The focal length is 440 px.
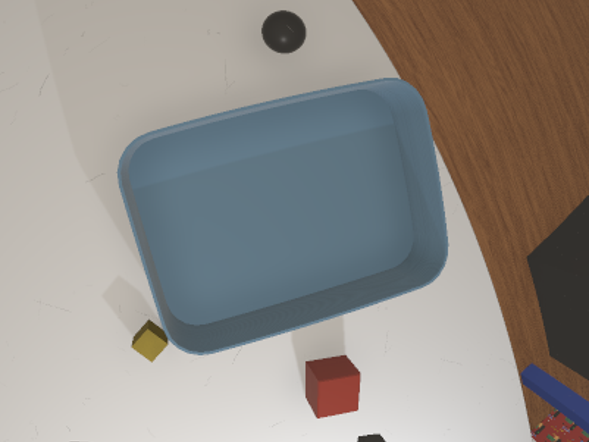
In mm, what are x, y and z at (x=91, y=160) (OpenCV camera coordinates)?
(-178, -57, 357)

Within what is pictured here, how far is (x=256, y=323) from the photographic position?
0.385 metres

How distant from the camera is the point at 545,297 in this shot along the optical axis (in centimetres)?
168.7

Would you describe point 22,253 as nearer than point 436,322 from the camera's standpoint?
Yes

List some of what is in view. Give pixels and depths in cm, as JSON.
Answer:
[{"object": "ball", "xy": [284, 31], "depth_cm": 35.0}, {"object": "bin", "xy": [285, 212], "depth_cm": 41.0}, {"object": "block", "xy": [150, 341], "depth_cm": 37.1}]

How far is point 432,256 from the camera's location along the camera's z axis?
16.33 inches

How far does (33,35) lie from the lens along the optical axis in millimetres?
324

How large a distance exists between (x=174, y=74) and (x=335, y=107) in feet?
0.501

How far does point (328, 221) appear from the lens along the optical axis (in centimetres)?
42.3

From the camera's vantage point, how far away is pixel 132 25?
13.76 inches

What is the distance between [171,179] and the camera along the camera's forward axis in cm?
37.7

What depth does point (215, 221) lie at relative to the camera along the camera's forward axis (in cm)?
39.3

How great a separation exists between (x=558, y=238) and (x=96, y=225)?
1.851m

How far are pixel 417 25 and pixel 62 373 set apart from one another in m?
1.505

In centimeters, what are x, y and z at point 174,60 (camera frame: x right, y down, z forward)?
(-10.2, -14.6, 36.5)

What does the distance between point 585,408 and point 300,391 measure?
166.3cm

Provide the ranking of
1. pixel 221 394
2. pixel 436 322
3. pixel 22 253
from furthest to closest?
pixel 436 322, pixel 221 394, pixel 22 253
